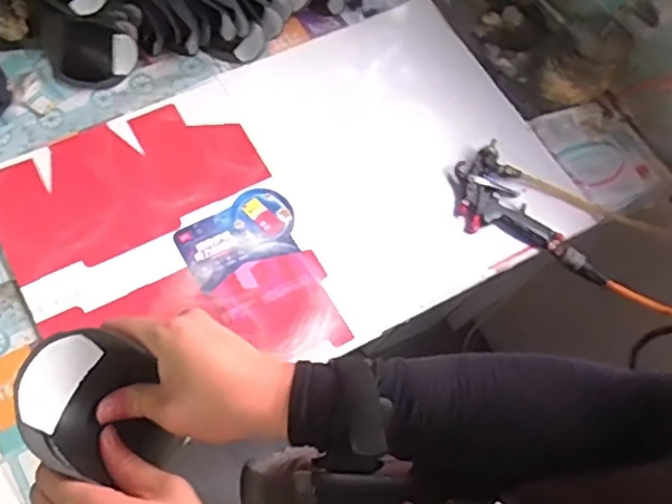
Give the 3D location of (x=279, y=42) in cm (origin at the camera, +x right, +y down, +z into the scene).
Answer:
(-10.2, -35.3, 110.0)

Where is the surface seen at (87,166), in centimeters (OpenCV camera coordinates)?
(-36.6, -12.6, 90.2)

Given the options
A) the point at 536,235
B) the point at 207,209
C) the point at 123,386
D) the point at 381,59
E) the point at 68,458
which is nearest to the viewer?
the point at 68,458

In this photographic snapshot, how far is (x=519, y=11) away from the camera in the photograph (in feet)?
4.046

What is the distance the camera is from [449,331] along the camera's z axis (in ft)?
5.839

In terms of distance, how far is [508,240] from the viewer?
102.2cm

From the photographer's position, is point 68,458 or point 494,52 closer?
point 68,458

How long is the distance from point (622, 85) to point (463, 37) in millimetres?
265

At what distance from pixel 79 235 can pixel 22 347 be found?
174 mm

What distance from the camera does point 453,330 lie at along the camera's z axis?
5.762ft

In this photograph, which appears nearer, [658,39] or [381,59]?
[658,39]

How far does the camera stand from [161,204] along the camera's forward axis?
35.78 inches

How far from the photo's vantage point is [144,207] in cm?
89.8

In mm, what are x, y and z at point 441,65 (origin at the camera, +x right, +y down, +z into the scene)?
(170, -315, 1149)

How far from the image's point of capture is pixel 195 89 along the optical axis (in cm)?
103.0

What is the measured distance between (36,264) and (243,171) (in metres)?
0.328

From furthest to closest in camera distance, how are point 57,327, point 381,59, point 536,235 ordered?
point 381,59
point 536,235
point 57,327

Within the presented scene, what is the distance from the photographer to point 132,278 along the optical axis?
0.843 metres

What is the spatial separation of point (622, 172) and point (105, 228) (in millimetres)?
792

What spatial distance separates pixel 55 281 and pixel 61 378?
1.603 feet

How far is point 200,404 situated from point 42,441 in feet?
0.324

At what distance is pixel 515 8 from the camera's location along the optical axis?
4.027ft

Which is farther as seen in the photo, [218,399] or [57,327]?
[57,327]
